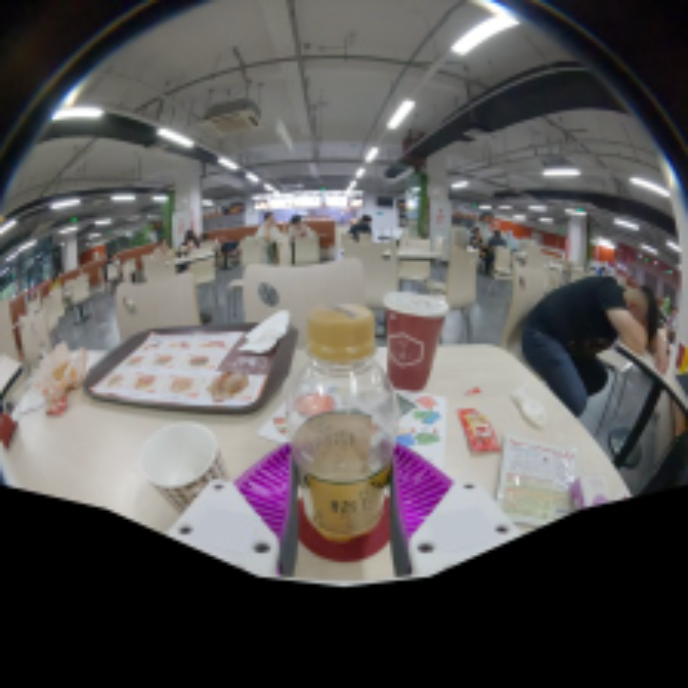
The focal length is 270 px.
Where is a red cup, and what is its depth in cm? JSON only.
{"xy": [416, 333], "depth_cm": 32.9}
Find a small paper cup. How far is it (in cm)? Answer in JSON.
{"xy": [182, 462], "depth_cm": 20.6}
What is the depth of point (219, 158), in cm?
421.4
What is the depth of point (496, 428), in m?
0.289
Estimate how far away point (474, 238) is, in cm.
580.2
